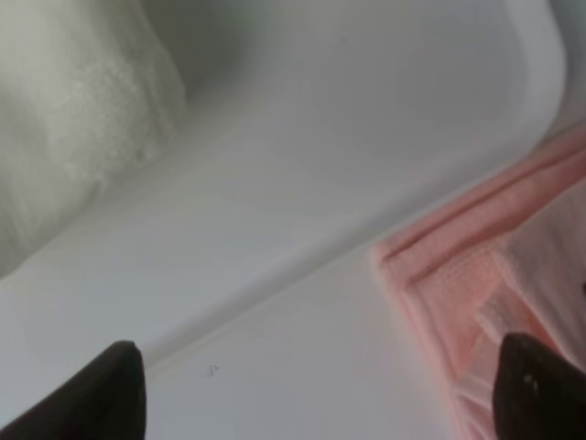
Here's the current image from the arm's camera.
Q: Is it the point at <98, 411> or the point at <203, 149> that's closer to the camera?
A: point at <98, 411>
Q: Find the distance between the point at <365, 60> and the point at <98, 411>. Answer in inches. No need to be exact. Just the number.
A: 6
Q: The point at <233, 422> is how far from the camera (inches)? No need to be exact. Just the number.
A: 8
Q: Judge whether the point at <365, 60> lies more than 10 inches away from the camera.
A: No
Q: How much distance separates the camera from the point at <439, 248> (inches)? No need to be exact. Just the number.
A: 9
Q: What's the range from the camera to the point at <389, 342> (inches)? No need to be exact. Just the number.
A: 9
